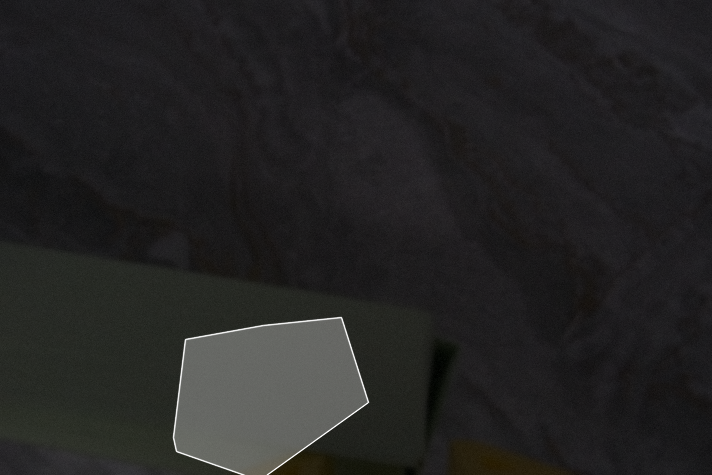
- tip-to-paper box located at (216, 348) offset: Left 3.7 cm, up 1.8 cm, forward 1.5 cm
